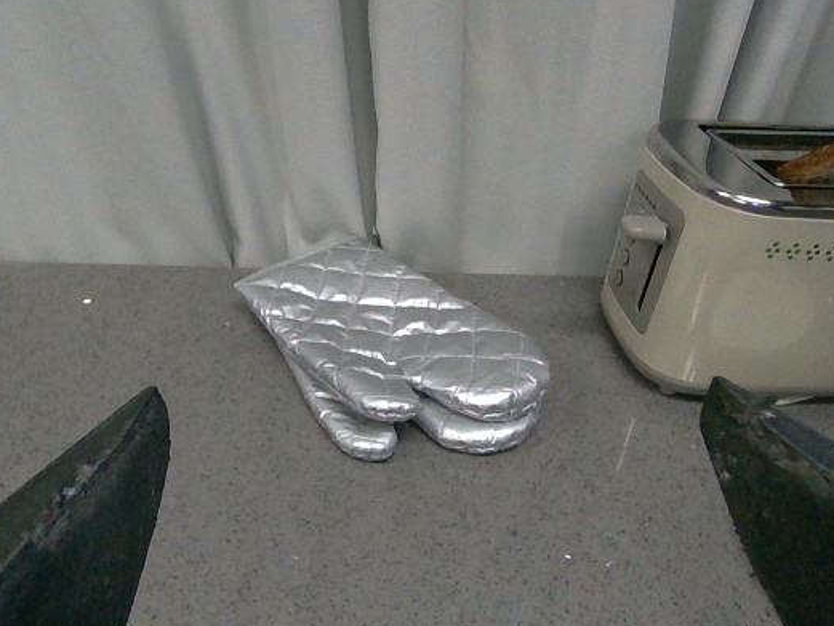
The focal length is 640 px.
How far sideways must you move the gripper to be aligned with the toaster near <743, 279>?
Right 254 millimetres

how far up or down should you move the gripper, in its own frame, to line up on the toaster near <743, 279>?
Down 152 millimetres

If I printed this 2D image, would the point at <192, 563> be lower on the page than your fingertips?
Yes

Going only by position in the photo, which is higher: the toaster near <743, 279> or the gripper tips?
The toaster near <743, 279>

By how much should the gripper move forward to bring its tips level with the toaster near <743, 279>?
308 millimetres

